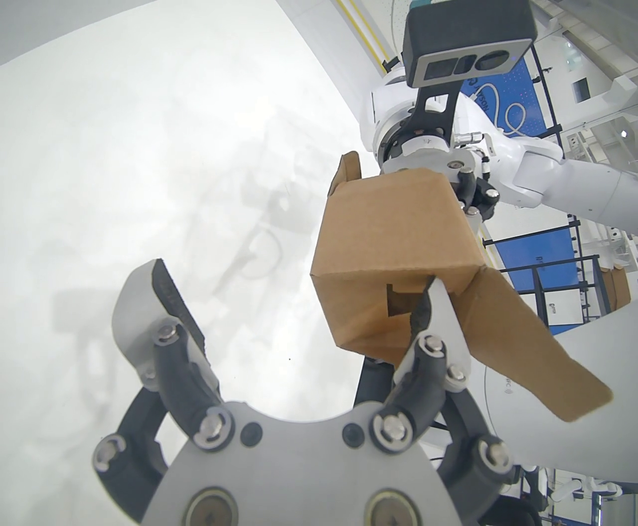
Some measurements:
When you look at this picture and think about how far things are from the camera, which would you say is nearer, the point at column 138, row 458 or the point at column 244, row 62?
The point at column 138, row 458
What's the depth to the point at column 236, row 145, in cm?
Roughly 33.2 centimetres
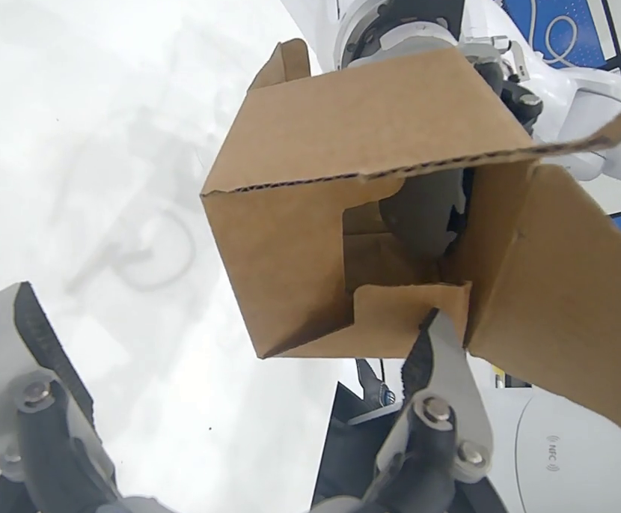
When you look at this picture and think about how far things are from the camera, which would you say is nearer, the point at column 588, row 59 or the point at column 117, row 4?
The point at column 117, row 4
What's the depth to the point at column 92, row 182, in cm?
Roughly 26.3 centimetres
